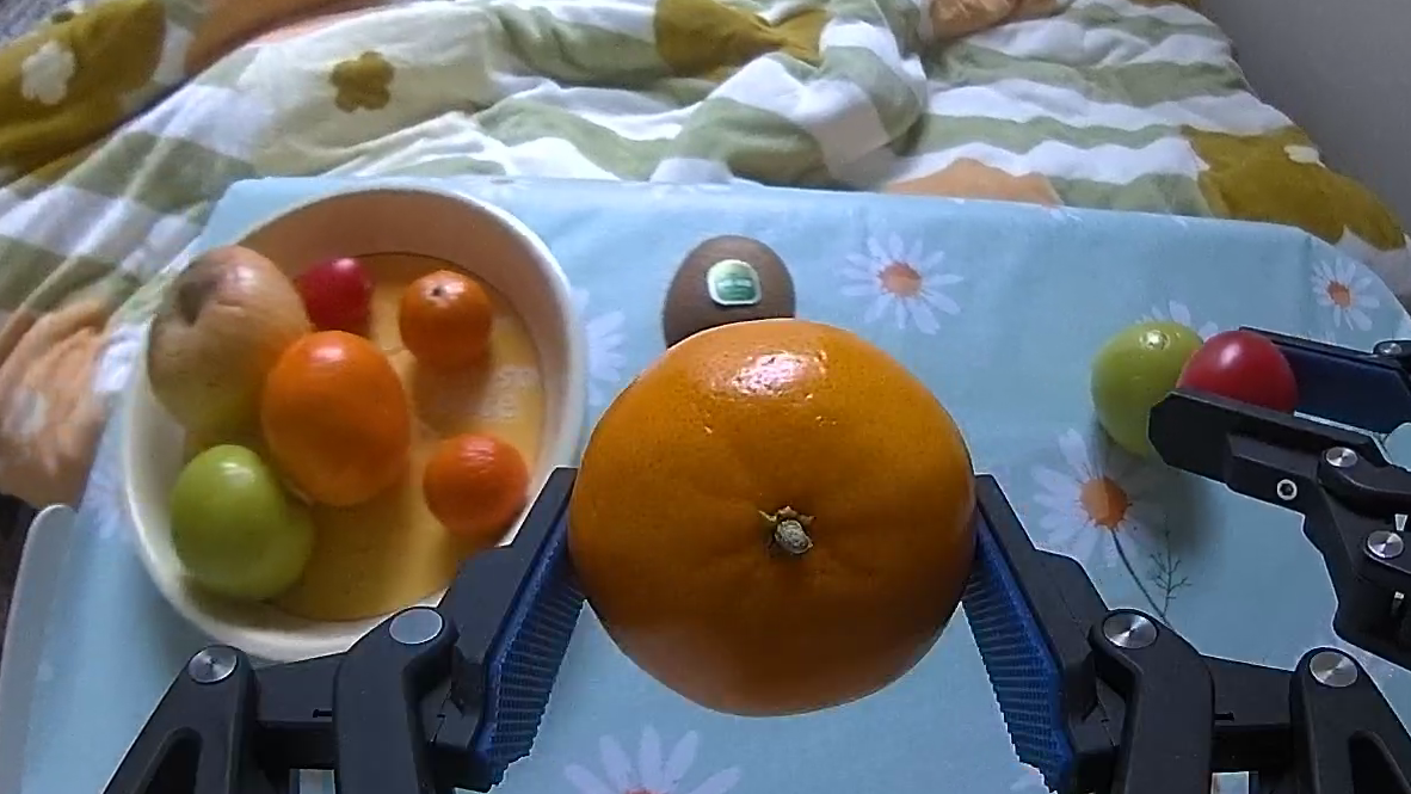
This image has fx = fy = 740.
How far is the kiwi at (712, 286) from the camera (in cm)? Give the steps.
Actual span ≈ 4.8 cm
Edge pixels: (665, 298), (785, 268)
Apparent span = √((785 - 665)² + (298 - 268)²) = 124 px
Depth = focal length × actual span / apparent span = 740 × 4.8 / 124 = 28.6 cm
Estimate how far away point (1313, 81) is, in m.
0.836
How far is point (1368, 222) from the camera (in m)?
0.509
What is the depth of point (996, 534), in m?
0.098
